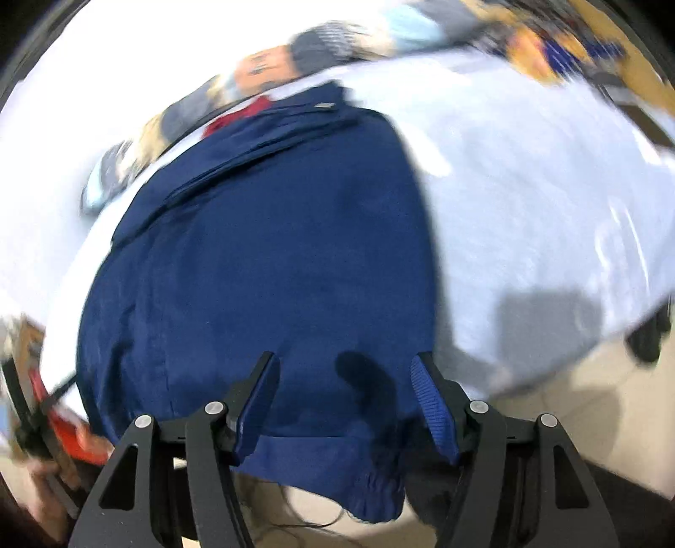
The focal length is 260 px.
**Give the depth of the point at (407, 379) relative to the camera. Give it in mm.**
Roughly 125 mm

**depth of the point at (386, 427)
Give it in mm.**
Roughly 118 mm

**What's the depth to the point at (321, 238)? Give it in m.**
Roughly 0.181 m

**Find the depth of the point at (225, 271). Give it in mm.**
Roughly 196 mm

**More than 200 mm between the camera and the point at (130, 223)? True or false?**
True

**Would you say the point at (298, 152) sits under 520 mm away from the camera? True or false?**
True

